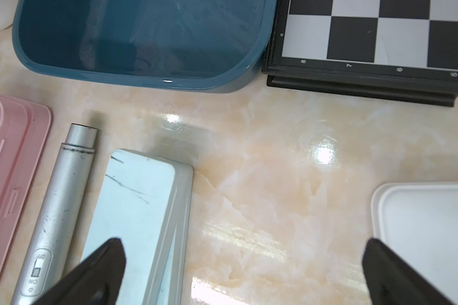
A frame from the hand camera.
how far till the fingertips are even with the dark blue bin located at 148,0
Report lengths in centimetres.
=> 25.0 cm.
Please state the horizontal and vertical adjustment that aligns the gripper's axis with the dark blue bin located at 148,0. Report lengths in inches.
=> Left: 4.5 in and up: 2.9 in.
